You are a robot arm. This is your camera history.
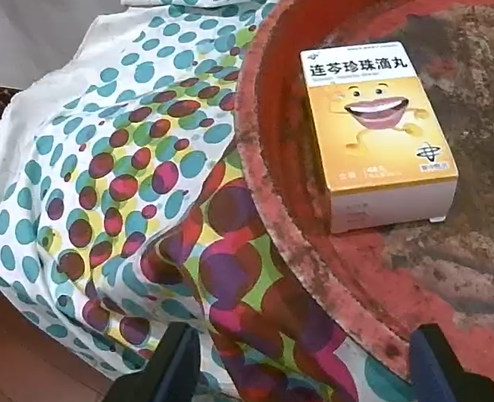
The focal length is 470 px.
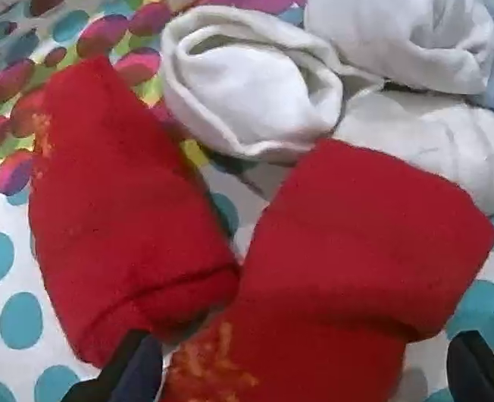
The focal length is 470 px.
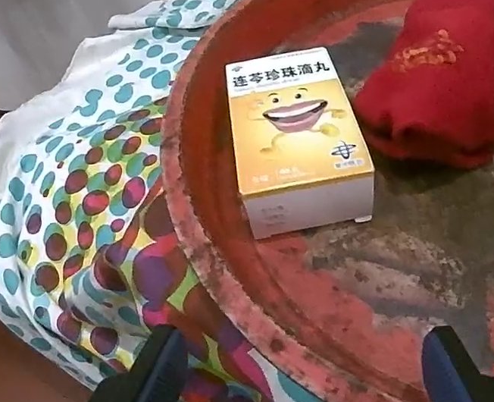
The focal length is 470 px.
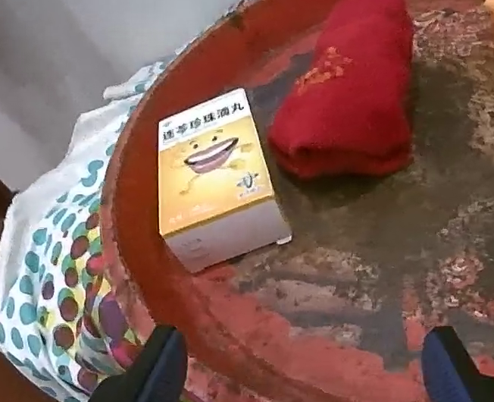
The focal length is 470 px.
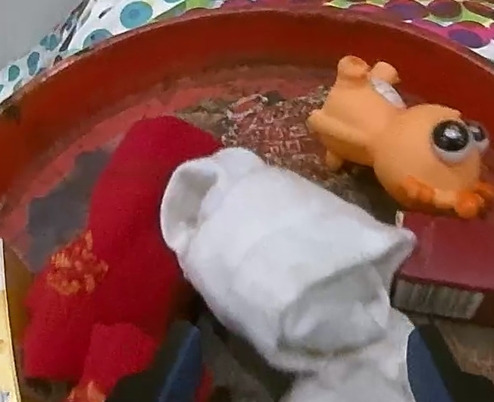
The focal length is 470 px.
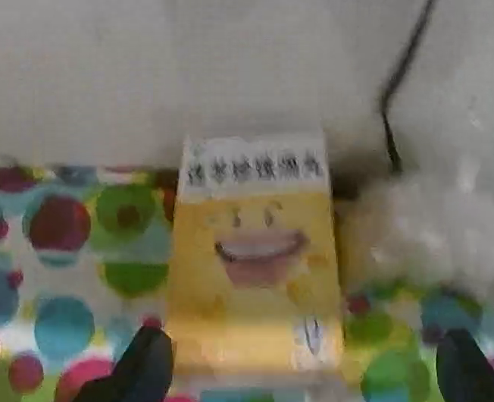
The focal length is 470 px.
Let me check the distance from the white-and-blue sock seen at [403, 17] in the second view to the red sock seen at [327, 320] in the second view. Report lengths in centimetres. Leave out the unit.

7

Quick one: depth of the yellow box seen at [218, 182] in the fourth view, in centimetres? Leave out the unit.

20

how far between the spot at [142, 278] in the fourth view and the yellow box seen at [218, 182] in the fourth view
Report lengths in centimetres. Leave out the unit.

5

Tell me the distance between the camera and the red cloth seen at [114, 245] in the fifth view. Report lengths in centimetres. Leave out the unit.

15

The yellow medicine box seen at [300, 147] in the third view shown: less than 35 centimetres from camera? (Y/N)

Y.

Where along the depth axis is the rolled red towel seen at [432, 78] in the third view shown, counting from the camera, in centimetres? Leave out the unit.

17

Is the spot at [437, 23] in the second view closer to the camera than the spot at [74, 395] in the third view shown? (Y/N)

Y.

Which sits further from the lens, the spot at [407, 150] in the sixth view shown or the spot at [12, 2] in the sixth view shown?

spot at [407, 150] in the sixth view shown

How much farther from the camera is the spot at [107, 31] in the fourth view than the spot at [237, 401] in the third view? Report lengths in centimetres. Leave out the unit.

51

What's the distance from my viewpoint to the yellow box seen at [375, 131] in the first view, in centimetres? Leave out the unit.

18

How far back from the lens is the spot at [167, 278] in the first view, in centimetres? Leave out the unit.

24

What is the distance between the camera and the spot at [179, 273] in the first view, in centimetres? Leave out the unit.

23

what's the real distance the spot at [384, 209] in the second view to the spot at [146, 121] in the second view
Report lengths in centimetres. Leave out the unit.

8

